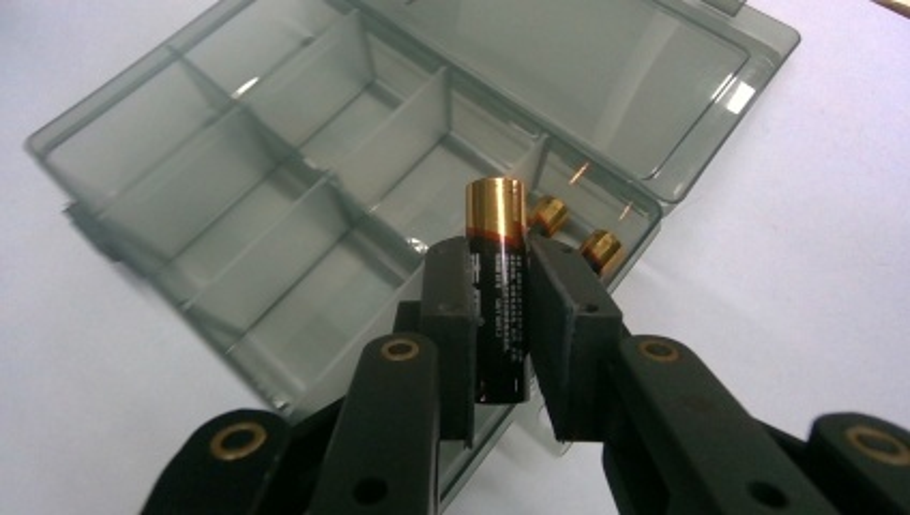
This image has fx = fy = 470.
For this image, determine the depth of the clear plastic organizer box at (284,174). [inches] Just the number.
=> 8
